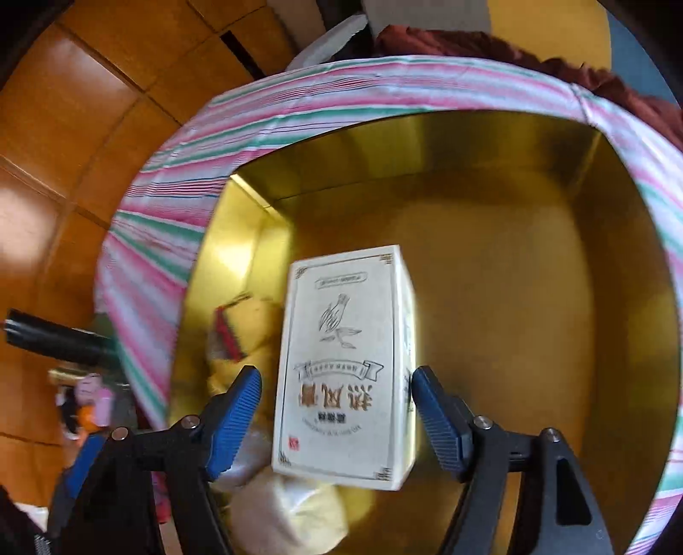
- Report the depth value at the pale sponge at column 294, row 508.
- The z-distance from the camera to the pale sponge at column 294, row 508 is 9.1 cm.
- The point at column 314, row 216 — depth?
- From the viewpoint of this photo, the point at column 314, row 216 is 19.5 cm away.
- What's the length of the vector from the pale sponge at column 294, row 508 to the gold tray at column 512, row 278?
- Taking depth into account, the pale sponge at column 294, row 508 and the gold tray at column 512, row 278 are 16.5 cm apart.
- which one is more distant the gold tray at column 512, row 278 or the point at column 255, row 179
- Of the gold tray at column 512, row 278 and the point at column 255, row 179, the one sitting further away is the point at column 255, row 179.
